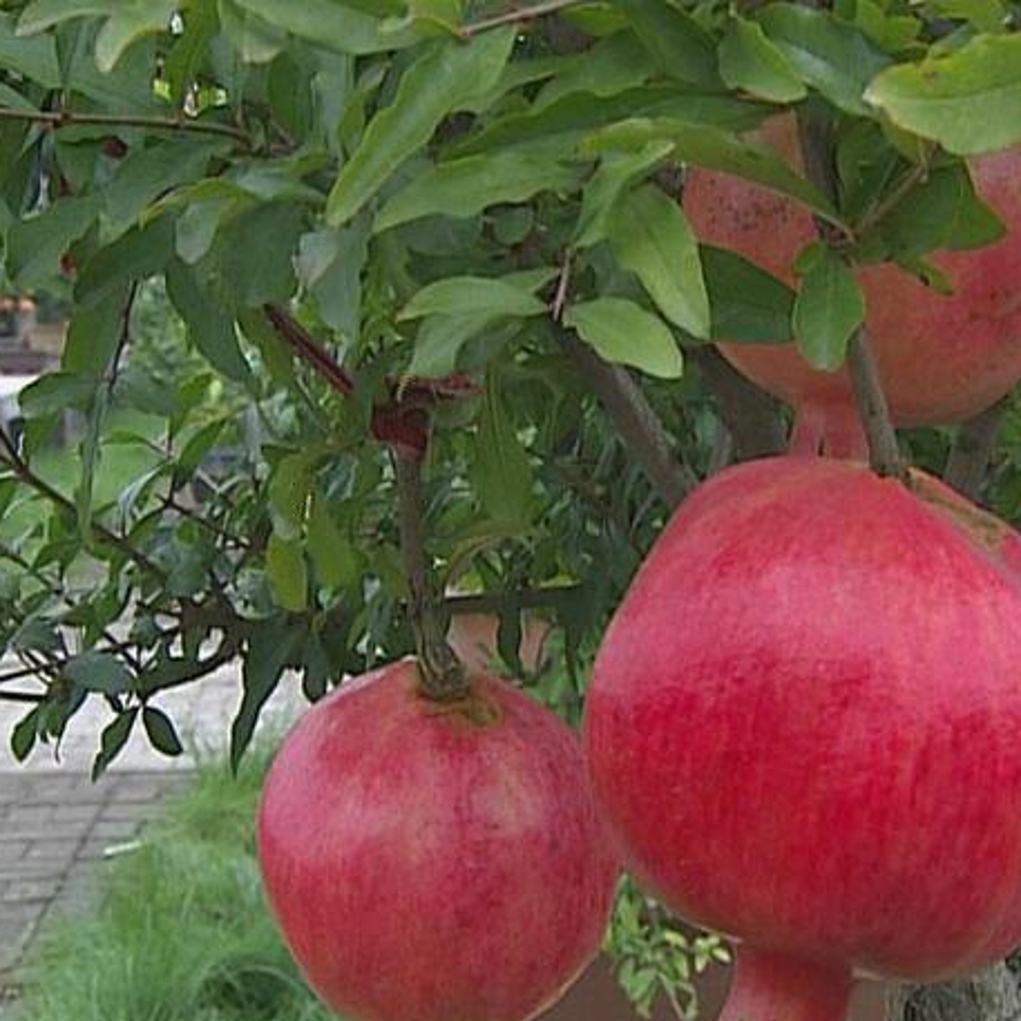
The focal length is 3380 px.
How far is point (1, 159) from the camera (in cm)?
87.7
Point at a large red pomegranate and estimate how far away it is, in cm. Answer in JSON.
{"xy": [899, 304], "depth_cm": 75.0}
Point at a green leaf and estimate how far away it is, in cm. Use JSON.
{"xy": [711, 155], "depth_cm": 69.1}
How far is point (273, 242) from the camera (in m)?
0.80
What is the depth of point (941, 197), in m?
0.71
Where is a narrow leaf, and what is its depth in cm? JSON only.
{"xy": [979, 90], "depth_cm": 66.1}
